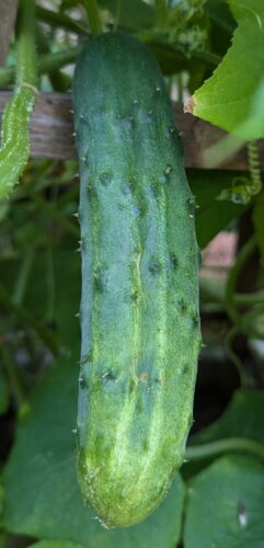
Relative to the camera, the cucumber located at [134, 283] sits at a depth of 53.8cm.
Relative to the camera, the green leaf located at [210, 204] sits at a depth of 66.3cm.
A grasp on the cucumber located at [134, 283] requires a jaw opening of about 4.5cm.
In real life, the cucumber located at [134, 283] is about 20.1cm long.
